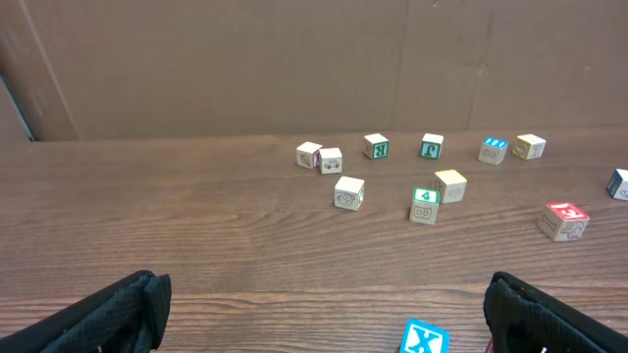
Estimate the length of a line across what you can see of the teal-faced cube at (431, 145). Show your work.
True span: about 4.0 cm
Edge pixels: (429, 158), (434, 134)
Span in the image = sqrt((434 - 429)^2 + (158 - 134)^2) = 25 px
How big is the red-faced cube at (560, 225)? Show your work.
True span: about 4.6 cm
Edge pixels: (553, 240), (571, 204)
Span in the image = sqrt((571 - 553)^2 + (240 - 204)^2) = 40 px
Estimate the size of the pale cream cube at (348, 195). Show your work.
True span: about 3.8 cm
Edge pixels: (346, 208), (352, 178)
Span in the image = sqrt((352 - 346)^2 + (208 - 178)^2) = 31 px
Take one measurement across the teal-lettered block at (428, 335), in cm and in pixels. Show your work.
True span: about 3.1 cm
Edge pixels: (403, 335), (448, 335)
Span in the image = 448 - 403 = 45 px
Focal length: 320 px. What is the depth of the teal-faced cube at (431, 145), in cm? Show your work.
Distance = focal length * true span / span in the image = 320 * 4.0 / 25 = 51.2 cm
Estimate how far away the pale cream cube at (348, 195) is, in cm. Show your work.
Distance = focal length * true span / span in the image = 320 * 3.8 / 31 = 39.2 cm
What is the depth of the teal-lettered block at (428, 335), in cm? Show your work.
Distance = focal length * true span / span in the image = 320 * 3.1 / 45 = 22.0 cm
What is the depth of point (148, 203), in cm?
42.5
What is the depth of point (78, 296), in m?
0.293
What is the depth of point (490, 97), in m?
0.595
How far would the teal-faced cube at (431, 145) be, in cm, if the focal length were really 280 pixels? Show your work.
Distance = focal length * true span / span in the image = 280 * 4.0 / 25 = 44.8 cm
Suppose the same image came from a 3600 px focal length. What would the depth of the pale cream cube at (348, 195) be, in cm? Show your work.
Distance = focal length * true span / span in the image = 3600 * 3.8 / 31 = 441.3 cm
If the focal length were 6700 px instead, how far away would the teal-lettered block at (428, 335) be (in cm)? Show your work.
Distance = focal length * true span / span in the image = 6700 * 3.1 / 45 = 461.6 cm
